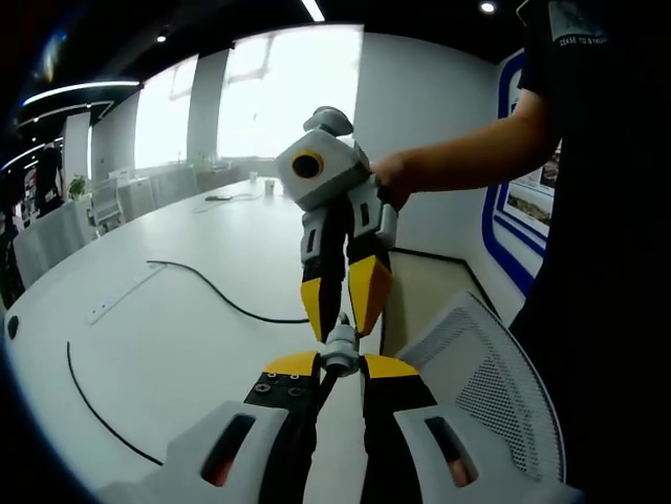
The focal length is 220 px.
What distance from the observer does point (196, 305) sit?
14.98 inches

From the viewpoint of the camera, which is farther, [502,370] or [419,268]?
[419,268]

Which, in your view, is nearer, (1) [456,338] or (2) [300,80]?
(1) [456,338]

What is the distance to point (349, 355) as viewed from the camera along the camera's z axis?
4.37 inches

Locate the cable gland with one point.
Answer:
(340, 349)

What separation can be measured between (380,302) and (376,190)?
9.5 cm

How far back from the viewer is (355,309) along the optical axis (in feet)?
0.446

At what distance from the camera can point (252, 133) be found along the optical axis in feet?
7.876

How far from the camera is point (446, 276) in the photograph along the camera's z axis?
2222mm

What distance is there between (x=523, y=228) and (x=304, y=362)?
1876mm

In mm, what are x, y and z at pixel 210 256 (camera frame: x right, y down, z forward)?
(-370, 7, 562)

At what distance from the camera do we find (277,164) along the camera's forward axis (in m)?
0.184

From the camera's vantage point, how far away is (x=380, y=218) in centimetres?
16.3

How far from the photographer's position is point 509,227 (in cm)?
148.2

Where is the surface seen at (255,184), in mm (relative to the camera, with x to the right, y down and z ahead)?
(-673, -562, 1632)

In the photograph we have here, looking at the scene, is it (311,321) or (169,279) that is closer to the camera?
(311,321)

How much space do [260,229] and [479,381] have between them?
78.0cm

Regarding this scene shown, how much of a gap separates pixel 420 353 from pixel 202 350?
1.127 feet
